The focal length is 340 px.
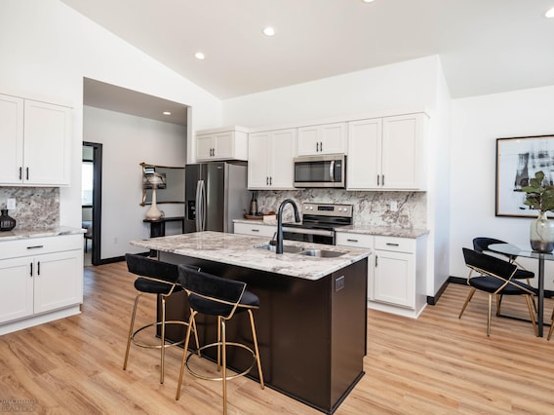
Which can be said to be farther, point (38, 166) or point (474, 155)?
point (474, 155)

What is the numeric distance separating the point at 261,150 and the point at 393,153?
199cm

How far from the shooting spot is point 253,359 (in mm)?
2380

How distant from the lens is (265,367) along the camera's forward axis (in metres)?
2.30

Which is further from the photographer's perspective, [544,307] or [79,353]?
[544,307]

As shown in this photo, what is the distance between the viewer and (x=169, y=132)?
692 cm

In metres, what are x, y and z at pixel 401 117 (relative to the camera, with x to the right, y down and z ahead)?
(1.40, -1.01, 3.73)

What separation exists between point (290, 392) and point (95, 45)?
4.41 metres

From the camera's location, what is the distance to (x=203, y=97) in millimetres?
5657

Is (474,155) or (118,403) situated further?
(474,155)

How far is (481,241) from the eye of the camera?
390 cm

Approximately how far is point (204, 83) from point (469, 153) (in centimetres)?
413

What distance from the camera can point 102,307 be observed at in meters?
3.89

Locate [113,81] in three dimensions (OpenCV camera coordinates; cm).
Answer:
(-210, -163, 443)

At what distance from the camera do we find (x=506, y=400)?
82.5 inches

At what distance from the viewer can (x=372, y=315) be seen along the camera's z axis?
366 cm

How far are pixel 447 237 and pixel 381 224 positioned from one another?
1.16 meters

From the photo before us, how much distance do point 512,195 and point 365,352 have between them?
10.7 feet

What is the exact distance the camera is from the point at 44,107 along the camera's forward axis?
352 centimetres

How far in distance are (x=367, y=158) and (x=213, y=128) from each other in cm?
274

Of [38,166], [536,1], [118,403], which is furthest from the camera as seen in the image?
[38,166]

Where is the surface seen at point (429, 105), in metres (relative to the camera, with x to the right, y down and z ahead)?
(1.79, -1.19, 3.87)

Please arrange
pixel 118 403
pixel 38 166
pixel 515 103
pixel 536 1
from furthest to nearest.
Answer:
1. pixel 515 103
2. pixel 38 166
3. pixel 536 1
4. pixel 118 403
